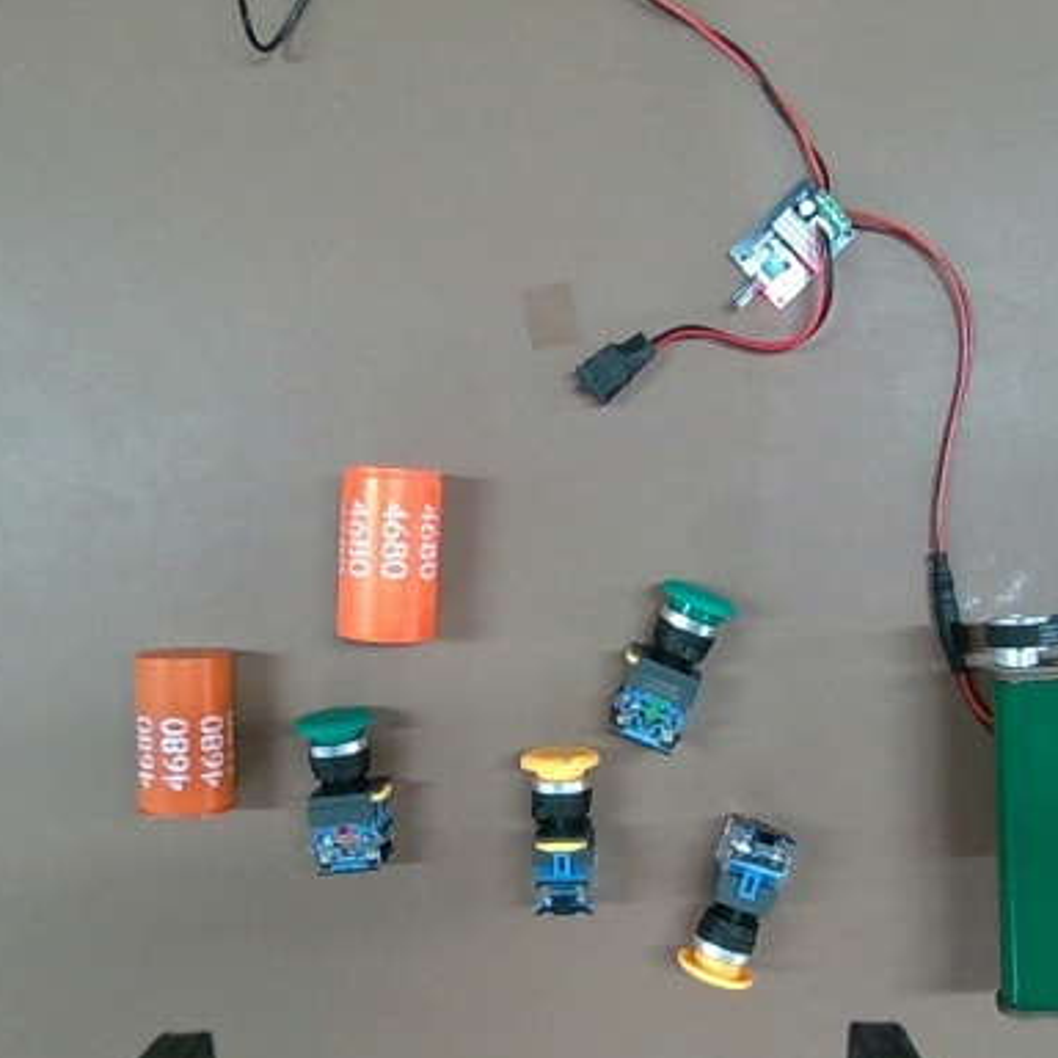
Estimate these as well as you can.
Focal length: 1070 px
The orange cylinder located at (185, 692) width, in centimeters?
The orange cylinder located at (185, 692): about 4.4 centimeters.

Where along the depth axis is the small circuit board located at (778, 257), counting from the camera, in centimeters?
Depth: 49.7 centimeters.

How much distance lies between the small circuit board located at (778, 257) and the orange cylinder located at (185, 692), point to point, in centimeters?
They're about 34.7 centimeters apart.

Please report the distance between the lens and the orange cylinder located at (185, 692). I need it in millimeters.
Maybe 507 millimeters.

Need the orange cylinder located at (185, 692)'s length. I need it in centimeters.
Somewhere around 8.1 centimeters.

